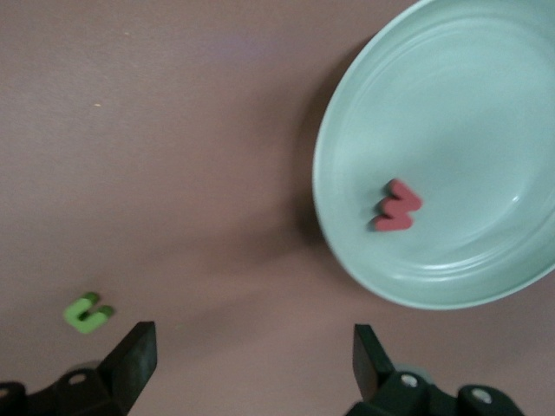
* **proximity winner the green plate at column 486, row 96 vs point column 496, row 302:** green plate at column 486, row 96
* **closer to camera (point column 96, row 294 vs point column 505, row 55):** point column 505, row 55
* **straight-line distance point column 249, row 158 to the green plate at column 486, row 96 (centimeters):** 15
